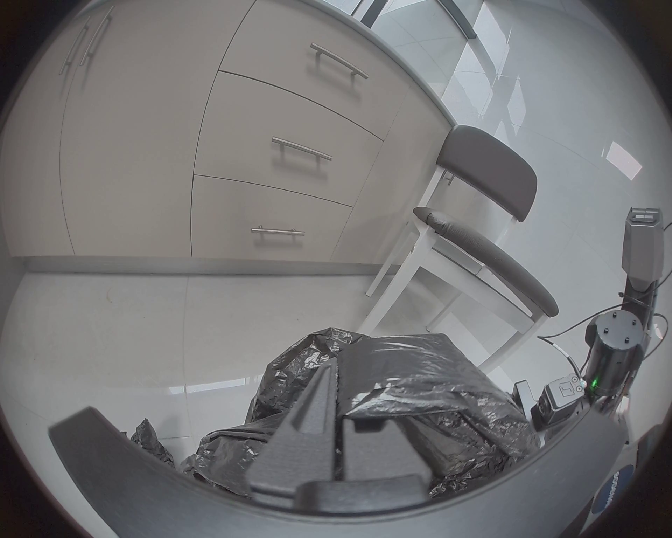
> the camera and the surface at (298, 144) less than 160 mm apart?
No
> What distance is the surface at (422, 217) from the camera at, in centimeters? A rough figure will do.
About 30 cm
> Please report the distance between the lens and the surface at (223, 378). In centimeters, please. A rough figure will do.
About 32 cm
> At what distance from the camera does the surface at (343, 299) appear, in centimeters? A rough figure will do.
About 72 cm
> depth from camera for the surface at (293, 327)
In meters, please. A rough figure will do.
About 0.52 m
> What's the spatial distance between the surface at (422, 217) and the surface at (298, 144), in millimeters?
About 303 mm
